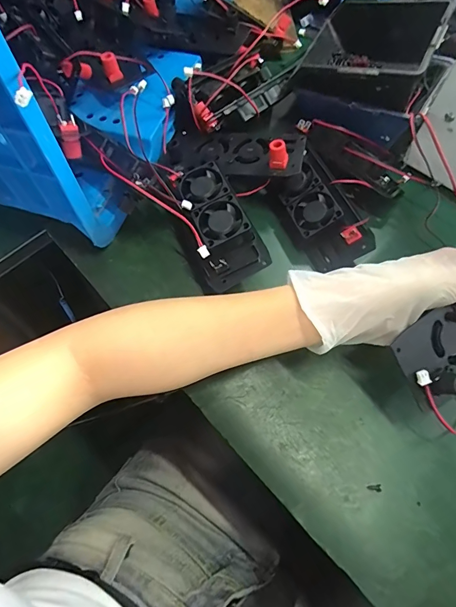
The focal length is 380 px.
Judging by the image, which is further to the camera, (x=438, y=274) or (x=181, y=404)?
(x=181, y=404)

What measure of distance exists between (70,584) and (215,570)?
4.99 inches

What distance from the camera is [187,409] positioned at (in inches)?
39.60

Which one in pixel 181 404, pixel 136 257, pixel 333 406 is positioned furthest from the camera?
pixel 181 404

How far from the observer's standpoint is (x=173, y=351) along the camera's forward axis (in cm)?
26.7

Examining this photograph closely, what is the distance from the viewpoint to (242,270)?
0.315 m

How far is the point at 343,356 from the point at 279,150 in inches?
7.34

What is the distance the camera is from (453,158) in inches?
14.07

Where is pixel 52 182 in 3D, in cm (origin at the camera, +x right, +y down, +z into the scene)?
(-12.9, -8.9, 27.3)

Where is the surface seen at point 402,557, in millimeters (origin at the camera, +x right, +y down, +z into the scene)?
(115, 167, 260)

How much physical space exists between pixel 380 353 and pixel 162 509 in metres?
0.277

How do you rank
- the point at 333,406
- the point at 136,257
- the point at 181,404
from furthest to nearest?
the point at 181,404 → the point at 136,257 → the point at 333,406

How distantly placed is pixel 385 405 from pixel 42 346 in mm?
261

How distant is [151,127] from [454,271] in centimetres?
29.9

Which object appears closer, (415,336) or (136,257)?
(415,336)

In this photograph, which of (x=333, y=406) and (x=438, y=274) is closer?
(x=438, y=274)

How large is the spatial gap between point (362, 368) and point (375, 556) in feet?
0.417

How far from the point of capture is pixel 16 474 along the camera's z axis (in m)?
0.903

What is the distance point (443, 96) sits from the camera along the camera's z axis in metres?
0.327

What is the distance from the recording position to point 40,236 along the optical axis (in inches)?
14.47

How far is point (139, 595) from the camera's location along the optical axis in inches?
12.81

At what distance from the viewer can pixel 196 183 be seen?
0.334 meters

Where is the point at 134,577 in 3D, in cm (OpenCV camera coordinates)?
(-8.0, 23.3, 33.6)
